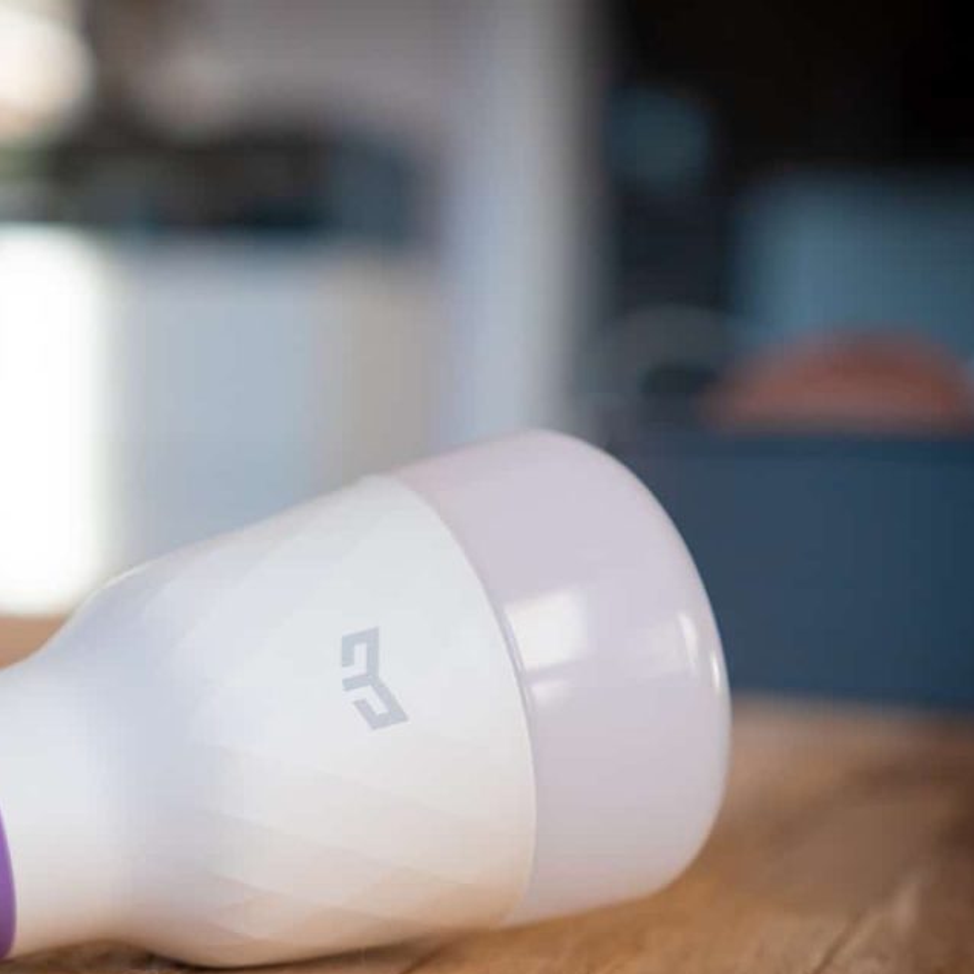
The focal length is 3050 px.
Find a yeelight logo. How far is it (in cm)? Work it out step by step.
Location: (370, 680)
Endpoints: (355, 634), (385, 727)
Size in pixels = √((385 − 355)² + (727 − 634)²) = 98 px
True size ≈ 1.0 cm
Depth = focal length × true size / size in pixels = 3050 × 1.0 / 98 = 31.1 cm
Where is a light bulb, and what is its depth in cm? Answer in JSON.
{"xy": [287, 740], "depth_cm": 30.8}
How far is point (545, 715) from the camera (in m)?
0.310
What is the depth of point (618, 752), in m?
0.314
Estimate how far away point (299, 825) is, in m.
0.310
